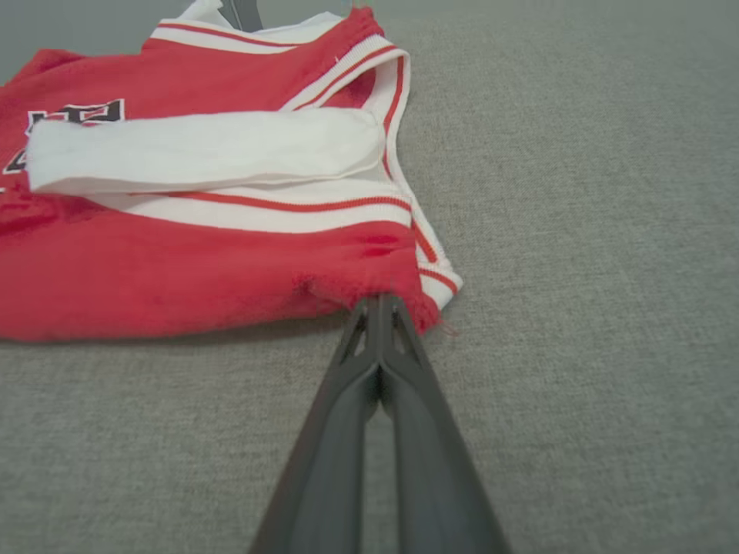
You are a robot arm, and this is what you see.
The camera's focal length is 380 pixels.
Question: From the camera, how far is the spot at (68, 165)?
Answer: approximately 13 centimeters

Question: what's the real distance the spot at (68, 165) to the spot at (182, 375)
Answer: approximately 9 centimeters

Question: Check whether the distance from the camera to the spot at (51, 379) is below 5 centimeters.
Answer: no

